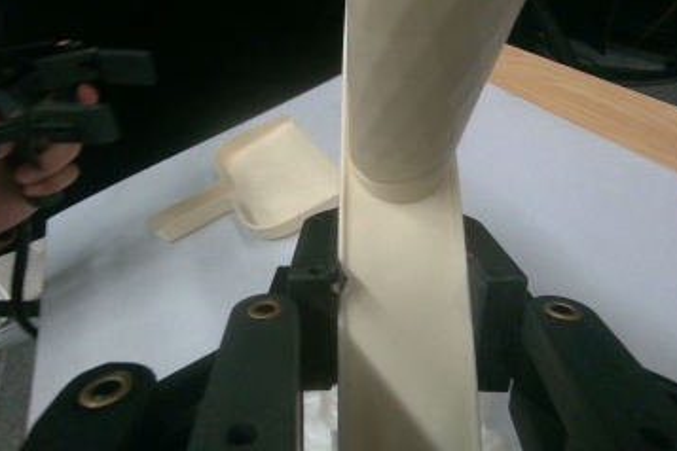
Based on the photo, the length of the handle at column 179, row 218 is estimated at 7.9 cm.
